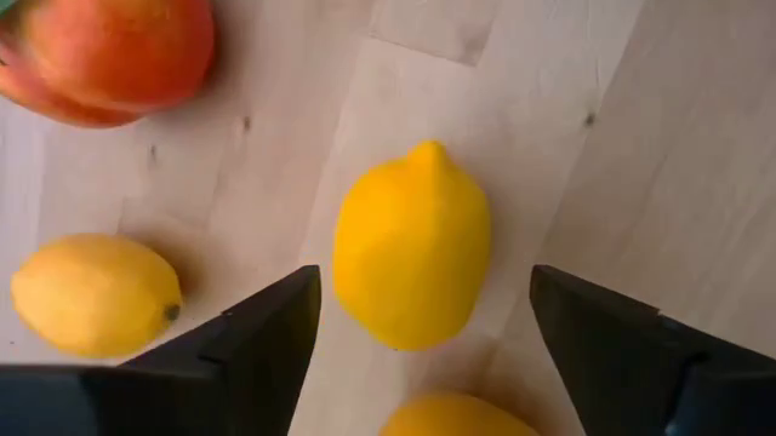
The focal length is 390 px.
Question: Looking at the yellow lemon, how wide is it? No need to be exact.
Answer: 5 centimeters

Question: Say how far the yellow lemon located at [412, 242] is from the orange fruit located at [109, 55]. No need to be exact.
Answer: 11 centimeters

